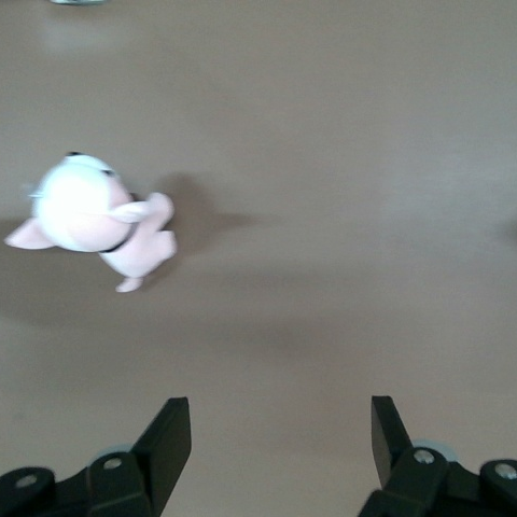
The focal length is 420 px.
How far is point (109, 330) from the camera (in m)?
0.64
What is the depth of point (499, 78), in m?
0.51
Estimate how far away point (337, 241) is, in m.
0.57
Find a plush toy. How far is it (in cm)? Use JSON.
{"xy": [85, 210], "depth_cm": 45.9}
